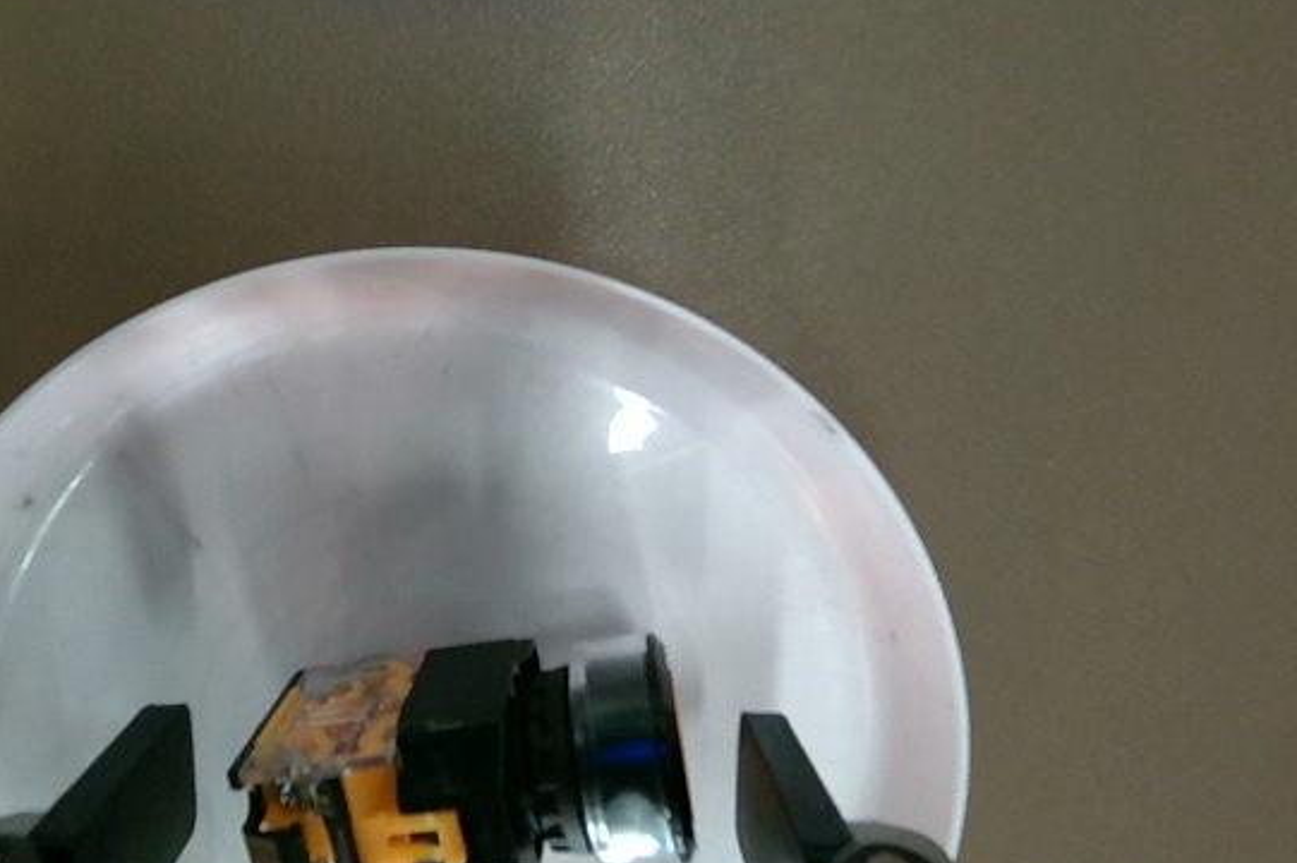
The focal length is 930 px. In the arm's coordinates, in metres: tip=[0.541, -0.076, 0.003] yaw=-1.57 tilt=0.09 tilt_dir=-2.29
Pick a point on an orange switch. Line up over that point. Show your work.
Orange switch: at (461, 789)
Spot straight below the gripper: (474, 734)
Error right in the picture: about -0.002 m
Error up in the picture: about 0.010 m, ignoring height (the point only appears below the landing spot because of the viewpoint)
Picture right, in the arm's axes = (cos(yaw), sin(yaw)) = (cos(-1.57), sin(-1.57)) = (0.001, -1.000)
Picture up, in the arm's axes = (-sin(yaw), cos(yaw)) = (1.000, 0.001)
Move = error right * picture right + error up * picture up = -0.002 * (0.001, -1.000) + 0.010 * (1.000, 0.001) = (0.010, 0.002) m
Target = tip + move = (0.541, -0.076) + (0.010, 0.002) = (0.551, -0.074) m
Distance to move = sqrt(0.010^2 + 0.002^2) = 0.010 m
Lined up to begin with (within 0.02 m)? 0.010 < 0.02, so yes
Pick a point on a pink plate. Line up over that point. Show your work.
Pink plate: at (413, 370)
Spot straight below the gripper: (474, 734)
Error right in the picture: about -0.009 m
Error up in the picture: about 0.065 m
Picture right, in the arm's axes = (cos(yaw), sin(yaw)) = (cos(-1.57), sin(-1.57)) = (0.001, -1.000)
Picture up, in the arm's axes = (-sin(yaw), cos(yaw)) = (1.000, 0.001)
Move = error right * picture right + error up * picture up = -0.009 * (0.001, -1.000) + 0.065 * (1.000, 0.001) = (0.065, 0.009) m
Target = tip + move = (0.541, -0.076) + (0.065, 0.009) = (0.606, -0.067) m
Distance to move = sqrt(0.065^2 + 0.009^2) = 0.066 m
Lined up to begin with (within 0.02 m)? 0.066 >= 0.02, so no
